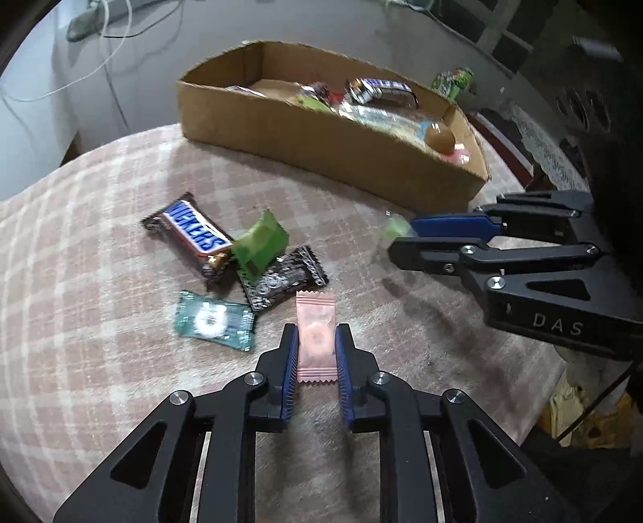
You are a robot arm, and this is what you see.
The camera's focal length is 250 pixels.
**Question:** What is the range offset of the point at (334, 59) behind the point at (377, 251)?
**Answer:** 46 mm

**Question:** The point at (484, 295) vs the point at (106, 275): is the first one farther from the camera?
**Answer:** no

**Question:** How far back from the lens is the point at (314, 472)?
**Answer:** 99 mm

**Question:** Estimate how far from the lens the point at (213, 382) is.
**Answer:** 112 mm

